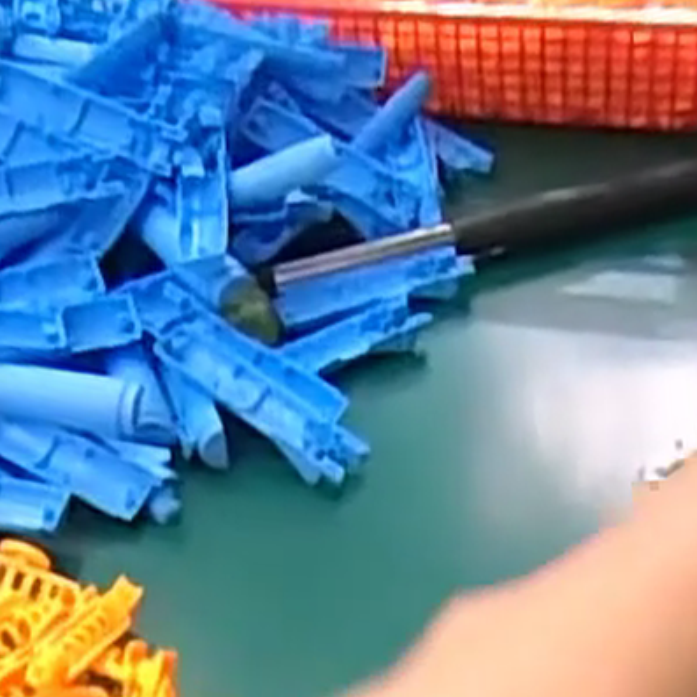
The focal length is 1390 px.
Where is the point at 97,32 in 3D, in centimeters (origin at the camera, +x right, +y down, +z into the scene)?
(-10.8, -13.6, 58.4)

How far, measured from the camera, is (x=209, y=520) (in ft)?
1.463

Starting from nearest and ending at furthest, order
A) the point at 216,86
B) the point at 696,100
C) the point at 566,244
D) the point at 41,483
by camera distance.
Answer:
the point at 41,483
the point at 216,86
the point at 566,244
the point at 696,100

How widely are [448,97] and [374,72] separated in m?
0.055

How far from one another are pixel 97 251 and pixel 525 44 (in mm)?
247

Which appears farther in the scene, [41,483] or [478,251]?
[478,251]

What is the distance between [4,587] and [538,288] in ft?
0.831

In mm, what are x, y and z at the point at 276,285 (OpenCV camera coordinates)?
(-28, -24, 531)

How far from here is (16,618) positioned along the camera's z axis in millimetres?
386

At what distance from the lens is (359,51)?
62.0 cm

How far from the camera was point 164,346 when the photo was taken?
47.1 centimetres

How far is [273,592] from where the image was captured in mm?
456

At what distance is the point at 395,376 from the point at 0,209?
154 mm

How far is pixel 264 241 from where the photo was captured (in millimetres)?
540

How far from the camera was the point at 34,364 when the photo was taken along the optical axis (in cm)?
45.9

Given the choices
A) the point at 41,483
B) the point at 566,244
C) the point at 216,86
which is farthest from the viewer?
the point at 566,244

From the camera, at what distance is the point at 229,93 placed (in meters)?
0.531

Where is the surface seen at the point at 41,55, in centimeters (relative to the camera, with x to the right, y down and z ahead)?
(-12.4, -11.8, 54.7)

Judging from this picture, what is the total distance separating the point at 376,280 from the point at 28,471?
16.7cm

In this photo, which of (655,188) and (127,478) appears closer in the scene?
(127,478)

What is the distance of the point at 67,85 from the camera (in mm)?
502

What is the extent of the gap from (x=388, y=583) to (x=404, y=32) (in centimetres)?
27.9

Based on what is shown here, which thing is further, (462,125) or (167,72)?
(462,125)
